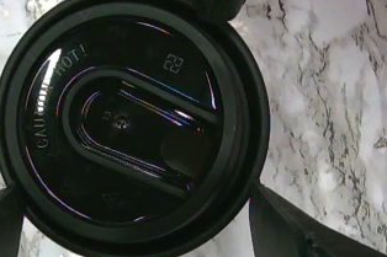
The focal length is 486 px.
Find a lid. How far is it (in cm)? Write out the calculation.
Location: (132, 121)
Endpoints: (14, 49), (244, 201)
Size in the image = √((244 - 14)² + (201 - 49)²) = 276 px
Actual size ≈ 8.6 cm
Distance = focal length · actual size / size in the image = 486 · 8.6 / 276 = 15.1 cm
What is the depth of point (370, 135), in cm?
23.5
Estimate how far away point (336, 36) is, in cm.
23.7
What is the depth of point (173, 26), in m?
0.143
